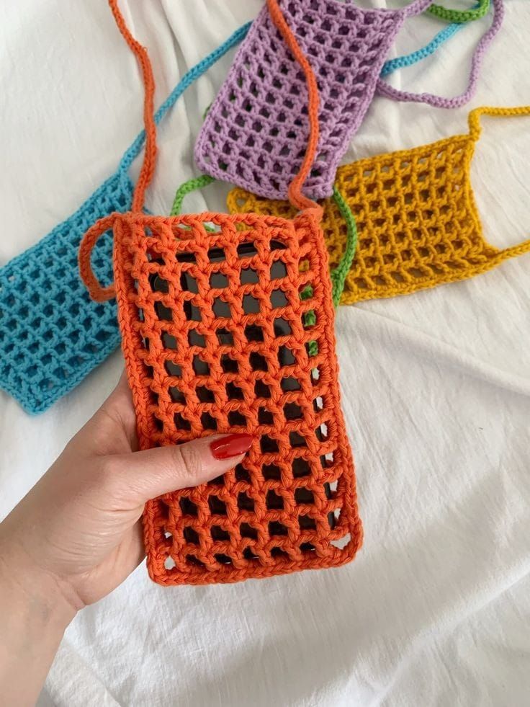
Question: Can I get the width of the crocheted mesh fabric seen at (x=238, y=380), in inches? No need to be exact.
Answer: 4 inches

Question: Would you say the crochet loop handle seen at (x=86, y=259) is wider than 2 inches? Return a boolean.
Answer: false

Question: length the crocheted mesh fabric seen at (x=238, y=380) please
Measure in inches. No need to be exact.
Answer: 7 inches

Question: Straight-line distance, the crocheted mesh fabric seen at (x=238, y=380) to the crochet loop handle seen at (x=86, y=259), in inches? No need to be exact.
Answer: 4 inches

